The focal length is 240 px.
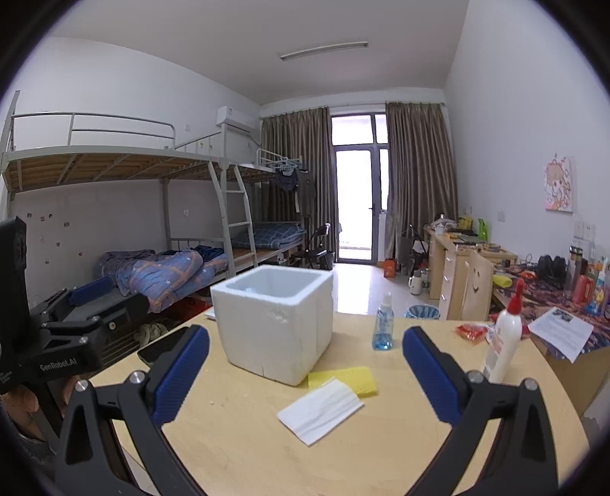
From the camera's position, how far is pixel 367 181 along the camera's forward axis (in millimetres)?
3689

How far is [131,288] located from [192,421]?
4.664 feet

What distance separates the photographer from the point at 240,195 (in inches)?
147.20

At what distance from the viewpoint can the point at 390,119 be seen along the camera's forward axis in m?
3.103

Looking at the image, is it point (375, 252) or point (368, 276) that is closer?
point (368, 276)

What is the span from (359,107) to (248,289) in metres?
4.048

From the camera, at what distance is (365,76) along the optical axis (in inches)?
108.49

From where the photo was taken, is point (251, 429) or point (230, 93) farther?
point (230, 93)

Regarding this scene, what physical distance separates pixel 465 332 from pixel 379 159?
367.9 centimetres

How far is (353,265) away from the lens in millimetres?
3903

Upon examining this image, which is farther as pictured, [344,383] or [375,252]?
[375,252]

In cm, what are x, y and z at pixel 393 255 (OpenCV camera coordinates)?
(140.3, -7.5, 354.1)

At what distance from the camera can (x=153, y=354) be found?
1.325 ft

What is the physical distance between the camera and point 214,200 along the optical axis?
3.204 metres

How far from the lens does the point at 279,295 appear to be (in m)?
0.520

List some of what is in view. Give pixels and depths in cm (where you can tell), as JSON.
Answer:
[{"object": "yellow sponge cloth", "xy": [352, 377], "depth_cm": 35.6}, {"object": "white foam box", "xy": [275, 324], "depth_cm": 34.2}, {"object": "blue spray bottle", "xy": [383, 324], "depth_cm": 44.5}, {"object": "white folded tissue", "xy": [320, 410], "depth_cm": 29.0}, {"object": "dark phone", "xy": [160, 349]}, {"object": "wooden table", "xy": [248, 450], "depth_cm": 22.8}]

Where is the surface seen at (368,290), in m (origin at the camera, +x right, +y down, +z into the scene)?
(0.765, 0.379, 2.770)

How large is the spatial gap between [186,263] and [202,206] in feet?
5.721
